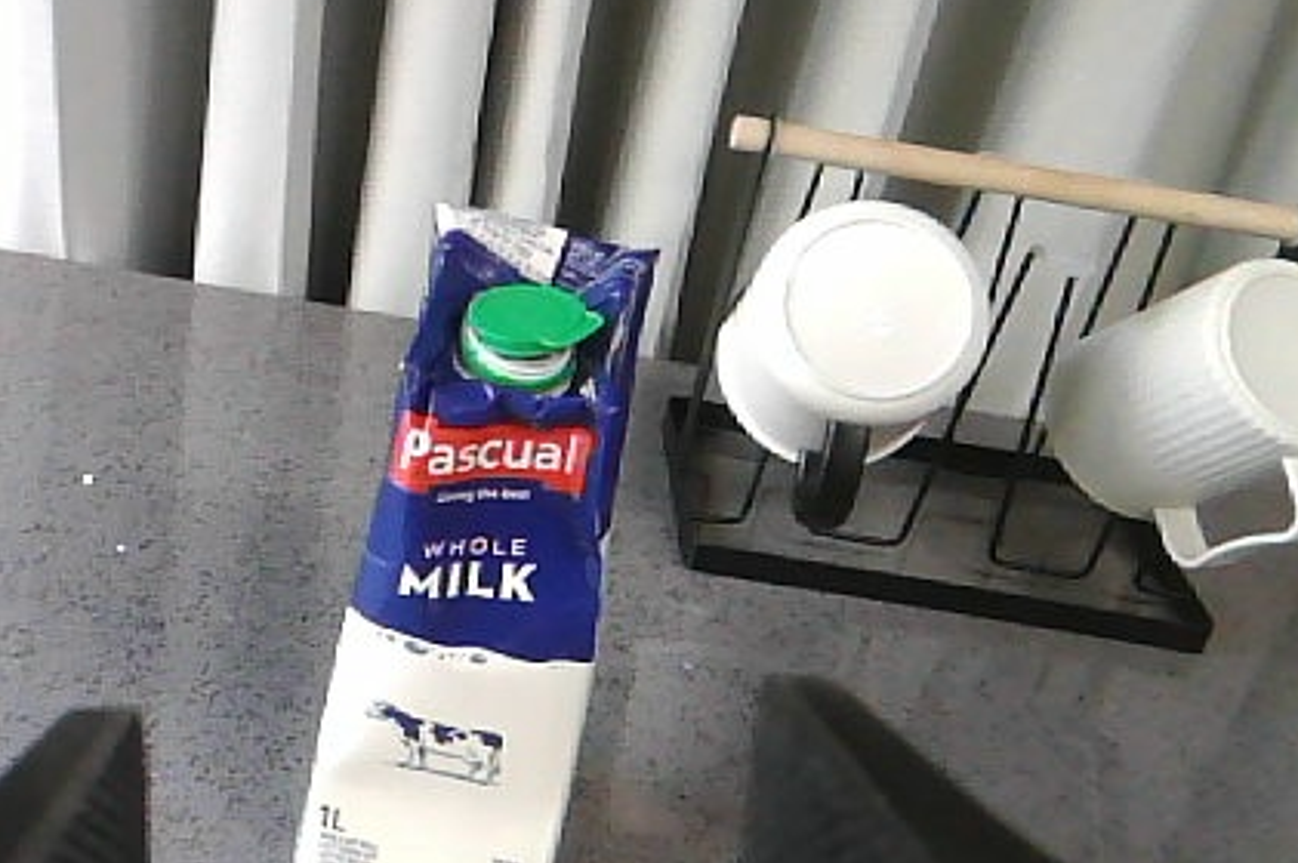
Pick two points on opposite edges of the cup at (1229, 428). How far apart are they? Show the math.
True size ~ 10.2 cm
Edge pixels: (1165, 299), (1287, 542)
Apparent size = sqrt((1287 - 1165)**2 + (542 - 299)**2) = 272 px
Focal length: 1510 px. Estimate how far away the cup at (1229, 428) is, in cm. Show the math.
Distance = focal length * true size / apparent size = 1510 * 10.2 / 272 = 56.6 cm
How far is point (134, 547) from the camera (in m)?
0.595
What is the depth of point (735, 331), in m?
0.620
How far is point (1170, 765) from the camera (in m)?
0.585
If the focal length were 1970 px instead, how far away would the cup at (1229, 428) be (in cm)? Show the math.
Distance = focal length * true size / apparent size = 1970 * 10.2 / 272 = 73.9 cm
